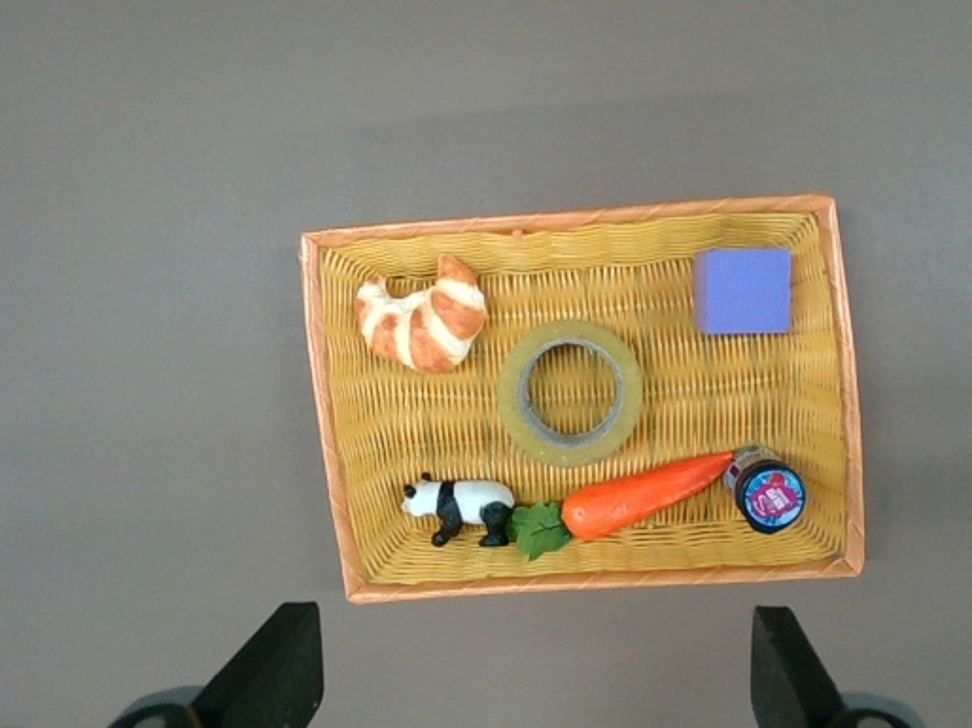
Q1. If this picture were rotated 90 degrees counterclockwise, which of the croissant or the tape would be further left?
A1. the croissant

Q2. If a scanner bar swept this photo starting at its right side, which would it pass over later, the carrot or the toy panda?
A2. the toy panda

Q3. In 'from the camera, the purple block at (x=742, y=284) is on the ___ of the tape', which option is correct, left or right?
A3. right

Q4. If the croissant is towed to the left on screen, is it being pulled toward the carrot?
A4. no

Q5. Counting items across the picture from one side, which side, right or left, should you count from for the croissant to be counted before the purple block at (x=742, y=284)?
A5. left

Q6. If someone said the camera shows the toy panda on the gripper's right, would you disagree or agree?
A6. disagree

